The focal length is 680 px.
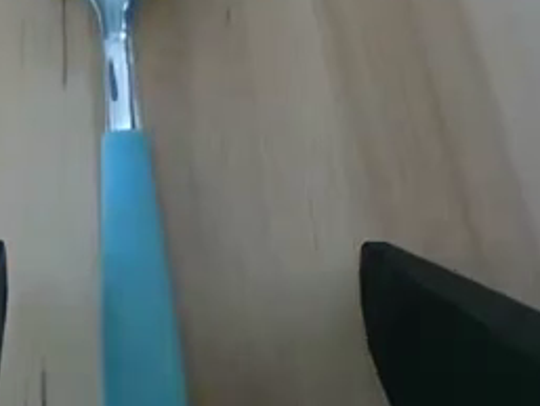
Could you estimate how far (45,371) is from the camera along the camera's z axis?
4.36 inches

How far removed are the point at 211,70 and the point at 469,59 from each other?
45mm

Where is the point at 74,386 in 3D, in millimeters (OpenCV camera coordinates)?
(-32, 30, 110)

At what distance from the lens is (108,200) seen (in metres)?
0.114

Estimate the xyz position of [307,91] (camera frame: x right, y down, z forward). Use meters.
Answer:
(0.006, -0.020, 0.126)

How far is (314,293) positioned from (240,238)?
15 millimetres

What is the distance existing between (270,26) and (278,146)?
0.079 ft

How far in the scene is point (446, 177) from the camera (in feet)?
0.403

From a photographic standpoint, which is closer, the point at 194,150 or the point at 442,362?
the point at 442,362

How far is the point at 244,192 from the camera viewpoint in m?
0.120

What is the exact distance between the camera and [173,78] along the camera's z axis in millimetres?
125

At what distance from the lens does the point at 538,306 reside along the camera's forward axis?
118 millimetres

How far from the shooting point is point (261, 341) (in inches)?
4.49

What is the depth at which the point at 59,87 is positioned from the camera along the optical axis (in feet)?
0.406

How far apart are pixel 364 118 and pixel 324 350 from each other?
4.0 centimetres

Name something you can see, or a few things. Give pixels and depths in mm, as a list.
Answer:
- blue-handled spoon [116, 83]: 121 mm

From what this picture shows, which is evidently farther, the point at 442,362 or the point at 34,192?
the point at 34,192
